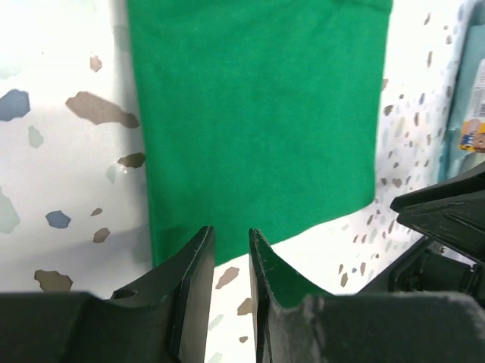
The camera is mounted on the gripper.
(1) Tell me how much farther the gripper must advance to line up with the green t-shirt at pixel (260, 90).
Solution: 3 in
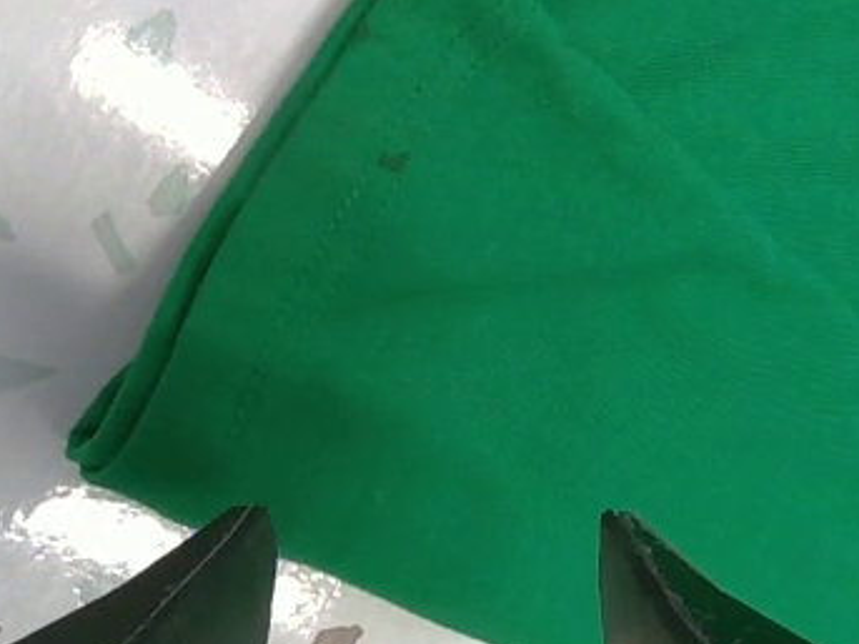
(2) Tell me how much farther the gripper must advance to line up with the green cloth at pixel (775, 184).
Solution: 4 in
